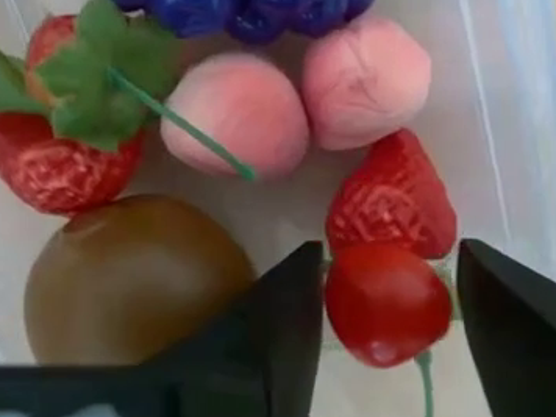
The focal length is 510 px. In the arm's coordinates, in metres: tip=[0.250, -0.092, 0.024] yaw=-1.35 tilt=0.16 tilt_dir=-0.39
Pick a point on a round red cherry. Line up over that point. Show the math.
Round red cherry: at (386, 300)
Spot straight below the gripper: (389, 261)
Gap right in the picture ≈ -0.003 m
Gap up in the picture ≈ -0.002 m
Picture right, in the arm's axes = (cos(yaw), sin(yaw)) = (cos(-1.35), sin(-1.35)) = (0.219, -0.976)
Picture up, in the arm's axes = (-sin(yaw), cos(yaw)) = (0.976, 0.219)
Move = gap right · picture right + gap up · picture up = -0.003 · (0.219, -0.976) + (-0.002) · (0.976, 0.219) = (-0.003, 0.002) m
Target = tip + move = (0.250, -0.092) + (-0.003, 0.002) = (0.247, -0.090) m
Distance to move = √((-0.003)² + 0.002²) = 0.004 m
Lined up before moving (within 0.02 m)? 0.004 < 0.02, so yes
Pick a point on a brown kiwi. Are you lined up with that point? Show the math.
Brown kiwi: at (138, 283)
Spot straight below the gripper: (389, 261)
Gap right in the picture ≈ -0.050 m
Gap up in the picture ≈ 0.001 m
Picture right, in the arm's axes = (cos(yaw), sin(yaw)) = (cos(-1.35), sin(-1.35)) = (0.219, -0.976)
Picture up, in the arm's axes = (-sin(yaw), cos(yaw)) = (0.976, 0.219)
Move = gap right · picture right + gap up · picture up = -0.050 · (0.219, -0.976) + 0.001 · (0.976, 0.219) = (-0.010, 0.049) m
Target = tip + move = (0.250, -0.092) + (-0.010, 0.049) = (0.240, -0.043) m
Distance to move = √((-0.010)² + 0.049²) = 0.050 m
Lined up (within 0.02 m)? 0.050 ≥ 0.02, so no
